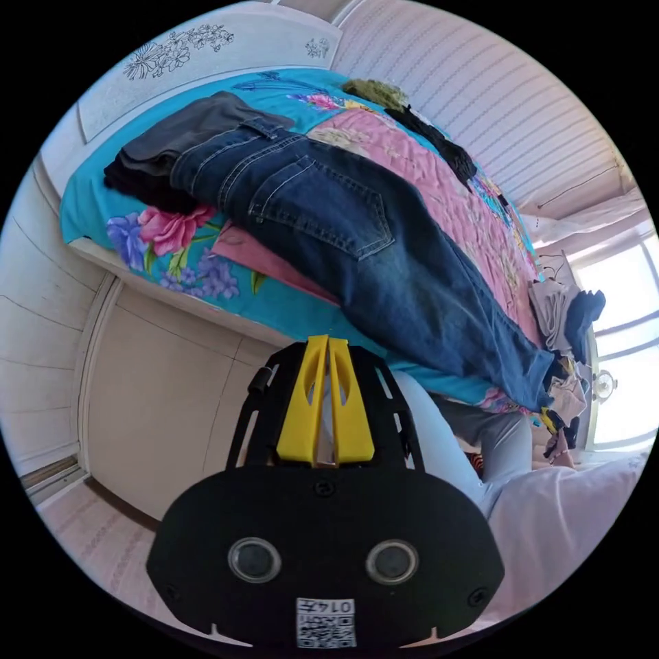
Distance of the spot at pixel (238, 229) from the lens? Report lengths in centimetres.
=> ~21.7 cm
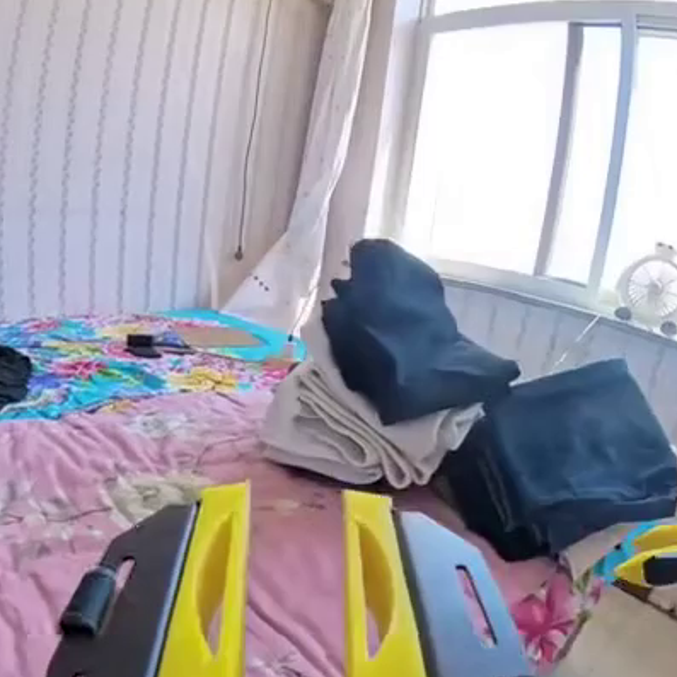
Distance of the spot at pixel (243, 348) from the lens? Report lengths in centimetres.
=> ~182.1 cm
